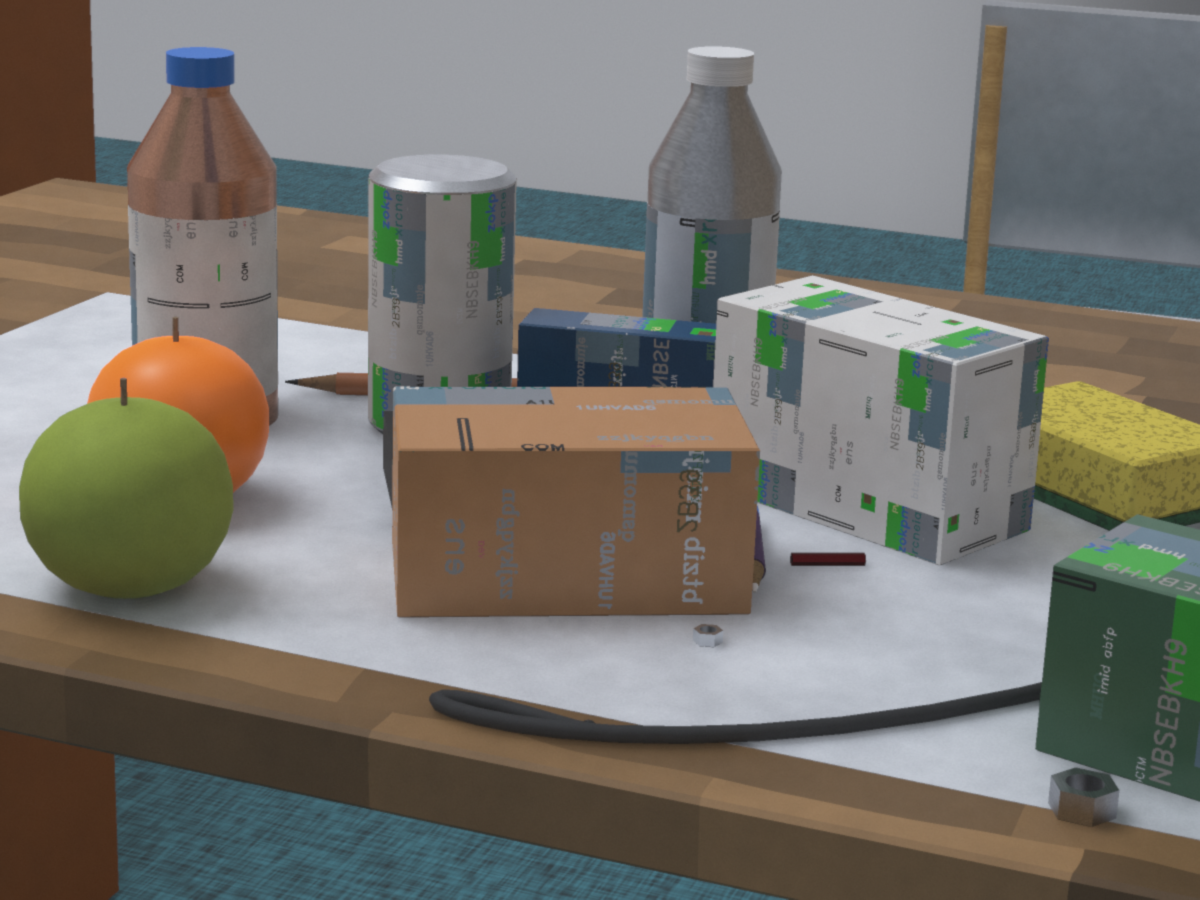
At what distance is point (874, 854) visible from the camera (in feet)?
2.51

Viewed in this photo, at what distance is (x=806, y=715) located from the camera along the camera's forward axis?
0.84 metres

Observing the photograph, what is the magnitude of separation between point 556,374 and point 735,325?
0.287 ft

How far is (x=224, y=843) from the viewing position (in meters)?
2.70

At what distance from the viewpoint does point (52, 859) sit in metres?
2.45

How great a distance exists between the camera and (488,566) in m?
0.91

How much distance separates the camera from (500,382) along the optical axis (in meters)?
1.11

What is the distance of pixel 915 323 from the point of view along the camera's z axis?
39.85 inches

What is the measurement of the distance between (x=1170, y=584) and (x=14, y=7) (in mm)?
1616

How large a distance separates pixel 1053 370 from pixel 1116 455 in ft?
0.79

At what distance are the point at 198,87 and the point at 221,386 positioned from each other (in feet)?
0.53

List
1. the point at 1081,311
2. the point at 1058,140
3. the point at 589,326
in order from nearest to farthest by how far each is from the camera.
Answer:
the point at 589,326 < the point at 1081,311 < the point at 1058,140

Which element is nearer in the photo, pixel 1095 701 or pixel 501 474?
pixel 1095 701

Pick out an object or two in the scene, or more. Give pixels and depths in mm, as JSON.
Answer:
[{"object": "nut", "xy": [1083, 797], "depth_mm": 770}]

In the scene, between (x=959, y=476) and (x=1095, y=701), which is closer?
(x=1095, y=701)

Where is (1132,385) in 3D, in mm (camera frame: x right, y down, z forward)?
(269, -33, 1237)

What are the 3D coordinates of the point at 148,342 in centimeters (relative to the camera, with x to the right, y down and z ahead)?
(-18.6, -4.4, 100.7)

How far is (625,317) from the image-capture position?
3.561ft
